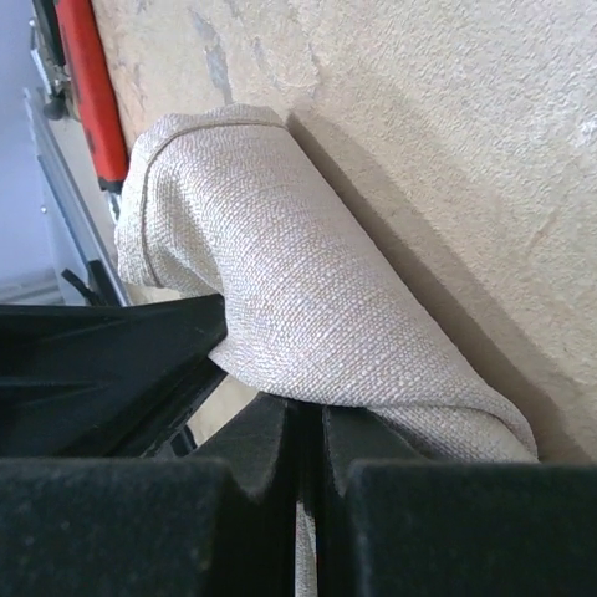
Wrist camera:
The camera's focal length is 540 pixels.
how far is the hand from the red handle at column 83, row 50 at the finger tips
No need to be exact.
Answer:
24 cm
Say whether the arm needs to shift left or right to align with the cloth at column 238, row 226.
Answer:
left
